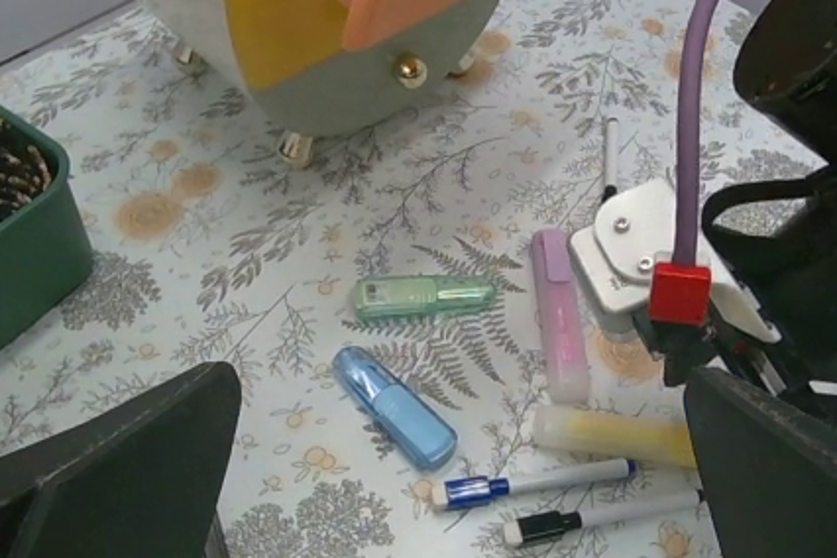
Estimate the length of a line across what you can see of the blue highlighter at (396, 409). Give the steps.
Physical size ≈ 8.7 cm
Edge pixels: (339, 352), (447, 460)
Apparent size = √((447 - 339)² + (460 - 352)²) = 153 px
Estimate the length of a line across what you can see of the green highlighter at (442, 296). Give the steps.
Physical size ≈ 8.6 cm
Edge pixels: (352, 300), (495, 294)
Apparent size = √((495 - 352)² + (300 - 294)²) = 143 px
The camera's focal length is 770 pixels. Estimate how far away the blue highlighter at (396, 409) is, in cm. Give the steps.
Distance from the camera = focal length × physical size / apparent size = 770 × 8.7 / 153 = 43.8 cm
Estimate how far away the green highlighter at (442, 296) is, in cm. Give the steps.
Distance from the camera = focal length × physical size / apparent size = 770 × 8.6 / 143 = 46.3 cm
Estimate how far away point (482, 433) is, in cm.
42.6
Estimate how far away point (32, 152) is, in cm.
41.1
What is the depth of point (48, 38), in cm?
59.2
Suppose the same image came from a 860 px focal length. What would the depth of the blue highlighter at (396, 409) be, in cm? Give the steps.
Distance from the camera = focal length × physical size / apparent size = 860 × 8.7 / 153 = 48.9 cm
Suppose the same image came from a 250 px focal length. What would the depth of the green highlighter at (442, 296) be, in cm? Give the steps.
Distance from the camera = focal length × physical size / apparent size = 250 × 8.6 / 143 = 15.0 cm
